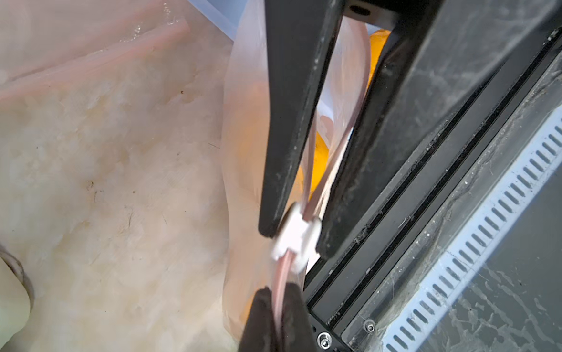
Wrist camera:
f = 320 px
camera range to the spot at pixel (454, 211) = 0.36 m.
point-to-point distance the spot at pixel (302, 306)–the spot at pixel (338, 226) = 0.02 m.
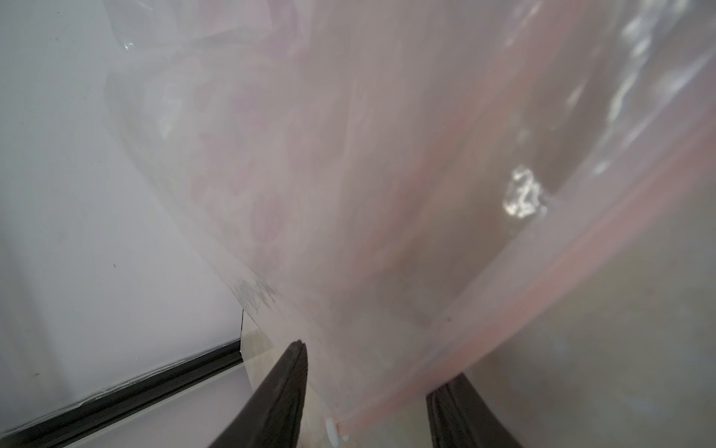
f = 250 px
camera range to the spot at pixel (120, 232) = 0.28 m.
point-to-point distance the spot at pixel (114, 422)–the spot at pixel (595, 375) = 0.56 m.
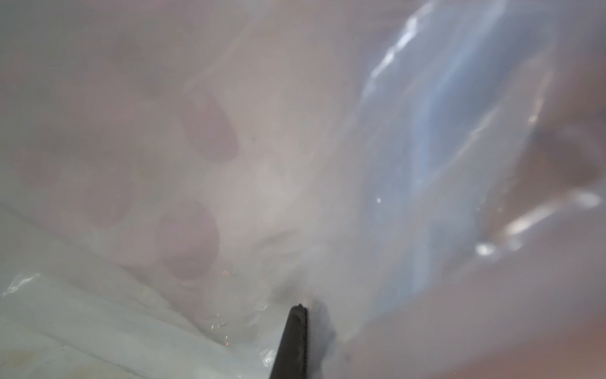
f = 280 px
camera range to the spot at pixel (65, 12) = 0.14 m.
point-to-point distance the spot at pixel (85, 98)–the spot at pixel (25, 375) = 0.18 m.
